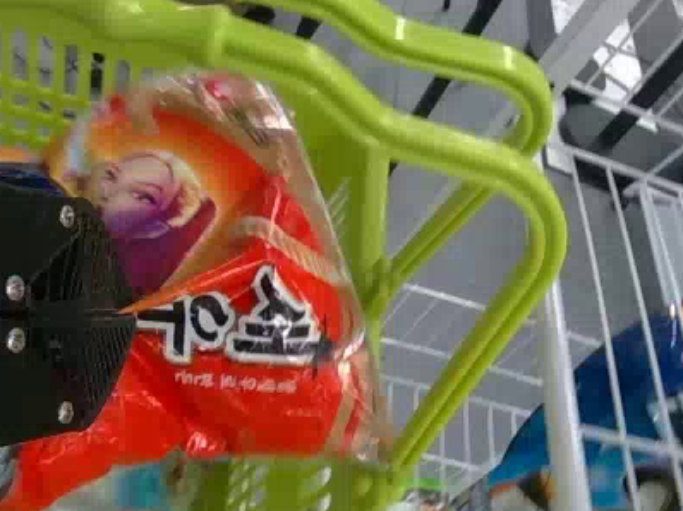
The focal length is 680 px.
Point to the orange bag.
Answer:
(268, 366)

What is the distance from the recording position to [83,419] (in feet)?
0.50

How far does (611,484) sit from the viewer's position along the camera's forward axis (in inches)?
14.71

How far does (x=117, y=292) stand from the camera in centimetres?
17.3

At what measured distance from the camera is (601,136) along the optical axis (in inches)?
85.48

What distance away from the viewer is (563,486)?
229 mm

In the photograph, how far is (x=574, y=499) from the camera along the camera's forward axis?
0.737 feet

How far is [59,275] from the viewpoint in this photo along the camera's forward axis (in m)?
0.15

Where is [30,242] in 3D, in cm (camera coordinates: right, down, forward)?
(-6.1, -0.2, 13.4)

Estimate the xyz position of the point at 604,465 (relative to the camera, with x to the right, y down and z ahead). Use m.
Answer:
(0.153, 0.122, 0.379)

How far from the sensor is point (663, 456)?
0.36 metres
